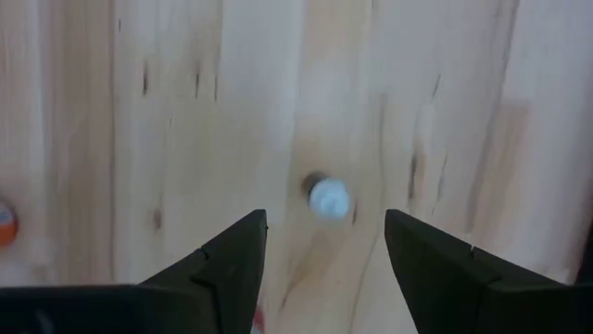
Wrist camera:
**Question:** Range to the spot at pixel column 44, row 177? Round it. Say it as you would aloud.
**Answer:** Sixteen centimetres

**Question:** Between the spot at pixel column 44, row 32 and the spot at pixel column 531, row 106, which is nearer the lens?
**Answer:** The spot at pixel column 44, row 32

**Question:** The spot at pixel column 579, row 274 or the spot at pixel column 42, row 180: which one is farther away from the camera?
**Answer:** The spot at pixel column 579, row 274

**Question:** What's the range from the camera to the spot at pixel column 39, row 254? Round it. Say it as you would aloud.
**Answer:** Seventeen centimetres

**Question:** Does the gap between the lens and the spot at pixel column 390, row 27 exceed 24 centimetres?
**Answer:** No

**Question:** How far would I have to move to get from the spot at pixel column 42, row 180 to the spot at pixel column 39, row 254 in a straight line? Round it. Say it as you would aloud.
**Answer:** Four centimetres

